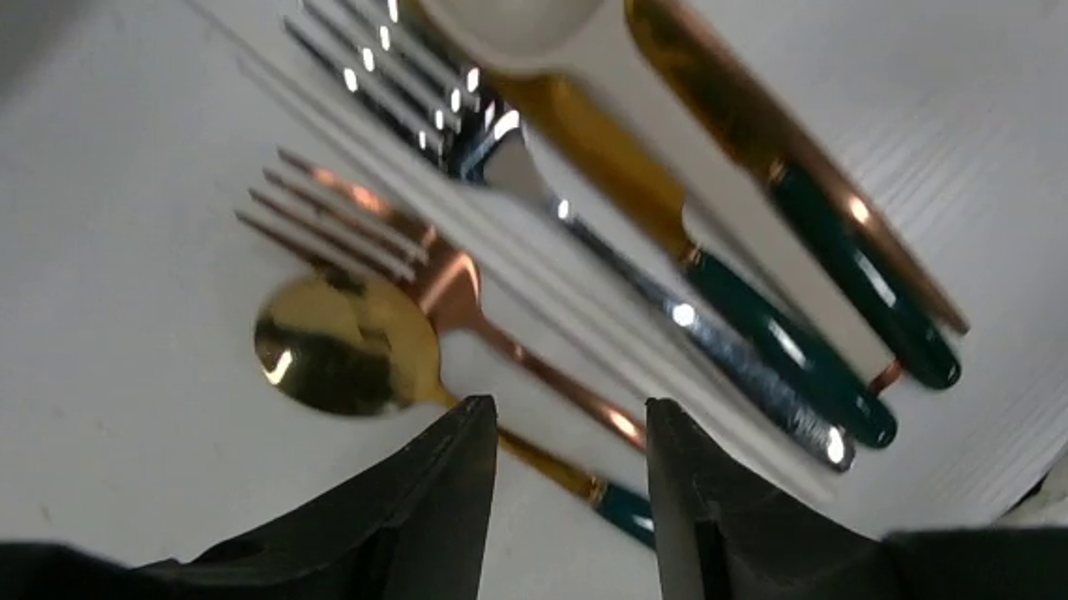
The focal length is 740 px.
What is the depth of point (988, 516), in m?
0.238
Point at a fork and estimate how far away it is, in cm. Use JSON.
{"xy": [435, 107], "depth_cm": 18.8}
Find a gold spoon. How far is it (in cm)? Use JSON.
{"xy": [345, 345], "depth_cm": 19.6}
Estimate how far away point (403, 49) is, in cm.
18.4
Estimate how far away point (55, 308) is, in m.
0.187
